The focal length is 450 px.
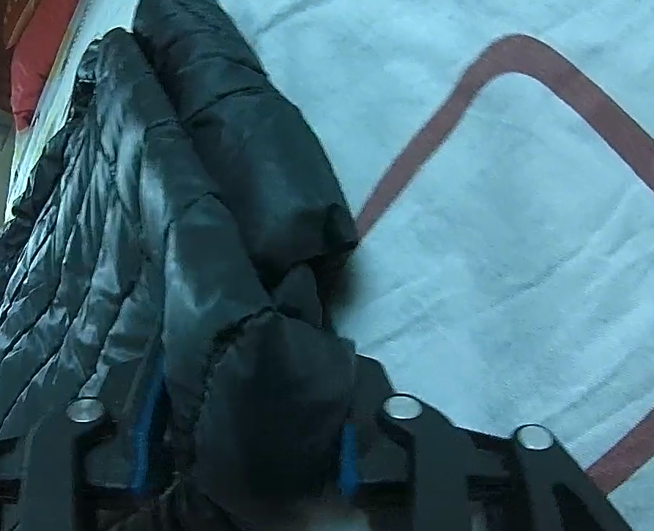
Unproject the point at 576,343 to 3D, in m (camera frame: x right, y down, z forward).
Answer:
(0.053, 0.017, 0.083)

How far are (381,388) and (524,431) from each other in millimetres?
31

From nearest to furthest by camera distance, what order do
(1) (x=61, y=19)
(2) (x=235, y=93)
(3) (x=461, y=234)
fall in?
(3) (x=461, y=234) < (2) (x=235, y=93) < (1) (x=61, y=19)

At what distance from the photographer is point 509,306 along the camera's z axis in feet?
0.311

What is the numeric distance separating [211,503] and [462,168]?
0.099 meters

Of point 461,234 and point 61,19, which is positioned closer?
point 461,234

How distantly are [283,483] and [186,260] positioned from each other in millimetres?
54

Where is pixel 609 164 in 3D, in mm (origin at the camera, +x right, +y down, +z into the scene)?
(60, -18, 80)

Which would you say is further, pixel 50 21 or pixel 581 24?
pixel 50 21

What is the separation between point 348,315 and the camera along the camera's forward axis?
0.123 meters

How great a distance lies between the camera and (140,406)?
8.0 centimetres

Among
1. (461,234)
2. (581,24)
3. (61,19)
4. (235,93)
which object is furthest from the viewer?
(61,19)

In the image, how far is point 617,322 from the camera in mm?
78

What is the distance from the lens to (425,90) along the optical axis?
0.113m

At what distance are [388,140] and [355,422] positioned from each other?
0.248ft

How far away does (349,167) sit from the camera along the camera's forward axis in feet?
0.426

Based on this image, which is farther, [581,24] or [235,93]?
[235,93]

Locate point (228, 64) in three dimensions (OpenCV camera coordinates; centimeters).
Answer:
(-3.2, -6.9, 14.2)

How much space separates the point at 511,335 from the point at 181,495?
85 millimetres

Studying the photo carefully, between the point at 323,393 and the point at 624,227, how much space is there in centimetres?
6.9

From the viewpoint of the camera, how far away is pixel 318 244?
0.113 m

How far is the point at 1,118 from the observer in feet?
5.078

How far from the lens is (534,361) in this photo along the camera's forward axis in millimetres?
89
